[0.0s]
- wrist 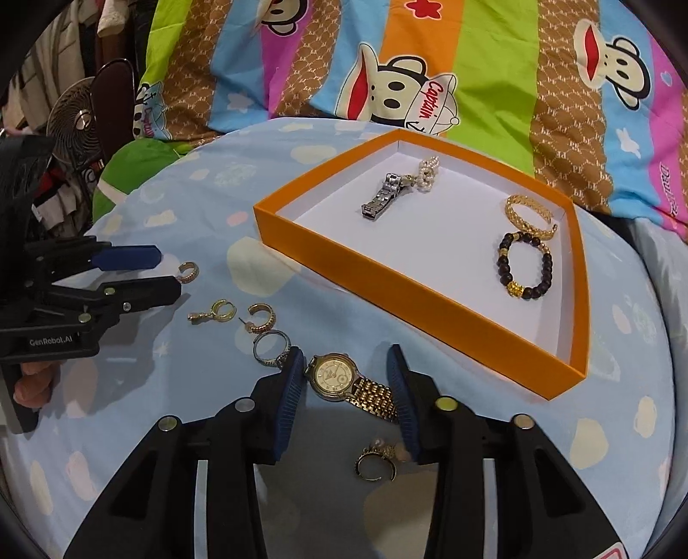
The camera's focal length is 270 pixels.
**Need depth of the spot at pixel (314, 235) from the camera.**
Roughly 135 millimetres

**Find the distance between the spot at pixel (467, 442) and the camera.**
Roughly 59 millimetres

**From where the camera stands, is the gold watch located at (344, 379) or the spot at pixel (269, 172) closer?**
The gold watch located at (344, 379)

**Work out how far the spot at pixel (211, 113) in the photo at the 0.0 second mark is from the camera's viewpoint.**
Roughly 451 millimetres

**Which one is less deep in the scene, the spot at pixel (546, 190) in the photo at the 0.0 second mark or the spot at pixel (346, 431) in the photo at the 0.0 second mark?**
The spot at pixel (346, 431) in the photo at the 0.0 second mark

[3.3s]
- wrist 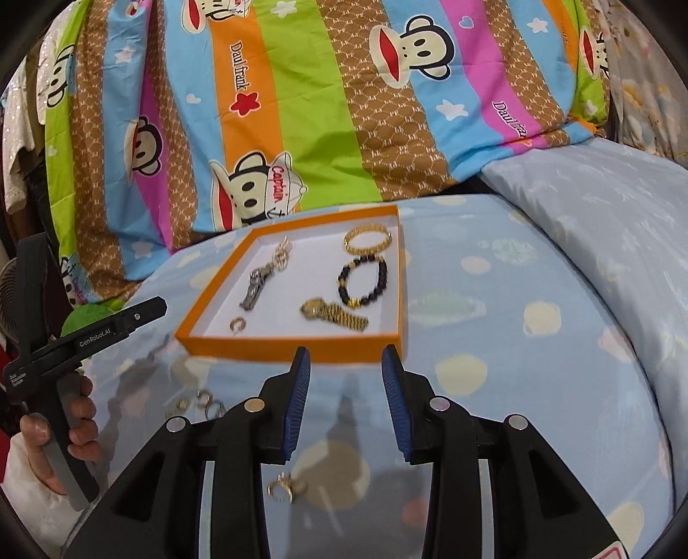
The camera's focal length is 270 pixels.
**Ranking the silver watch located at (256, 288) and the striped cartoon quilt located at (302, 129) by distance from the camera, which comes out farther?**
The striped cartoon quilt

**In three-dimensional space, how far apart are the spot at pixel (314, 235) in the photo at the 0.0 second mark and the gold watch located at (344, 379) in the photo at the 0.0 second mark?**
Roughly 72 millimetres

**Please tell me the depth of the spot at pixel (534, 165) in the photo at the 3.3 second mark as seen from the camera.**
Roughly 319 millimetres

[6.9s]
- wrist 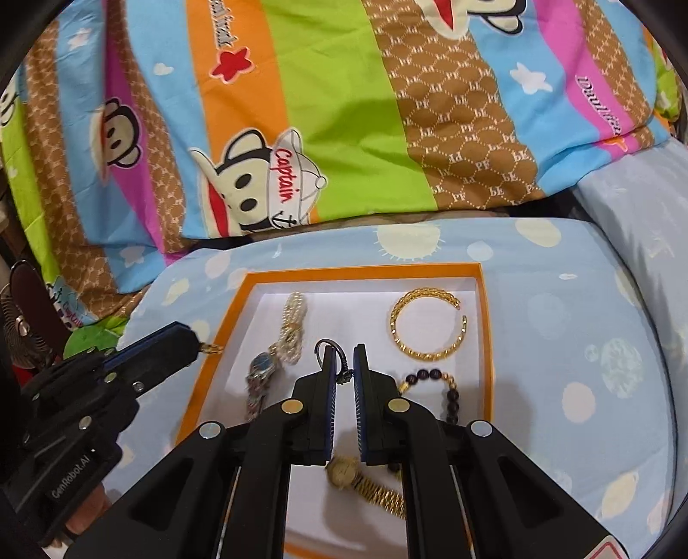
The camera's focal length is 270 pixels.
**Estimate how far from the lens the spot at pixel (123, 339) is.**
Roughly 303 millimetres

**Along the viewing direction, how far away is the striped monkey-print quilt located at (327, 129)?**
Roughly 305 millimetres

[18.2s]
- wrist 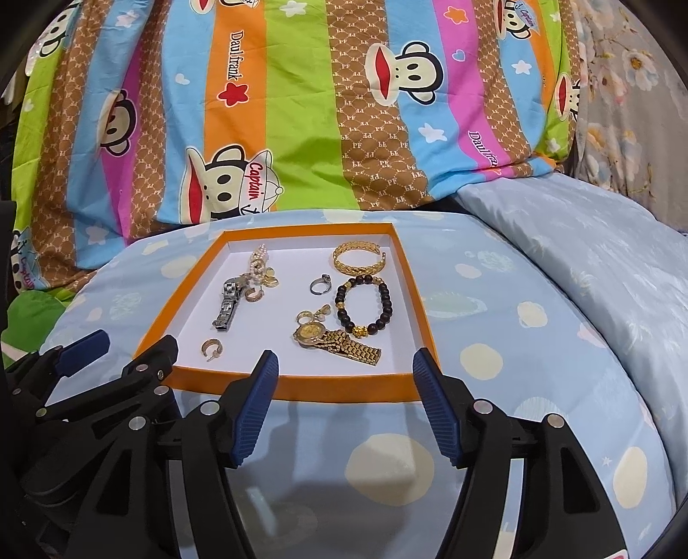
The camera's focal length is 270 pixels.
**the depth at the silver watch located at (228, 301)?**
Roughly 224 millimetres

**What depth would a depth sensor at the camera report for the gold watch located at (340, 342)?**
Roughly 186 millimetres

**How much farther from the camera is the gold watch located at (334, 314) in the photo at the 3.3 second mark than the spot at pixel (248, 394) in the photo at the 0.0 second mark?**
113 millimetres

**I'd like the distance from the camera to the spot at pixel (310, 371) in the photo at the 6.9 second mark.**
Roughly 195 millimetres

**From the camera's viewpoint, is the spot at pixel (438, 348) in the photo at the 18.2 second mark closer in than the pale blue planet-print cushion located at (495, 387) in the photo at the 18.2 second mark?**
No

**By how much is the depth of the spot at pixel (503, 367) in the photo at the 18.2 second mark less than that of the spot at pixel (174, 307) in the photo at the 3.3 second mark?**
145 millimetres

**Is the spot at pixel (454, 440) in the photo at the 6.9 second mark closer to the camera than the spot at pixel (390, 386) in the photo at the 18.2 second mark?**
Yes

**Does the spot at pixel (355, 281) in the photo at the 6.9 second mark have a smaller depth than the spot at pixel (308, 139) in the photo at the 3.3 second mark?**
Yes

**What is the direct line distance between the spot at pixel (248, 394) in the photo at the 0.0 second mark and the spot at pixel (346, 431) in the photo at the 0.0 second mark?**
Roughly 50 millimetres

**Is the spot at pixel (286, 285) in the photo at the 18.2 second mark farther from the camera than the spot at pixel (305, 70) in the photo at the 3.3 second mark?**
No

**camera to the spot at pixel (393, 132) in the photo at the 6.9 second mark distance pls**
Roughly 296 millimetres

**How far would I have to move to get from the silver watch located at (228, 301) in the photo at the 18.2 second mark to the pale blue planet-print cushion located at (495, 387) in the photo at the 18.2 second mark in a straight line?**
Roughly 227 millimetres

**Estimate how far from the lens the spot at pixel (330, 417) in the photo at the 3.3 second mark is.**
Roughly 161 millimetres

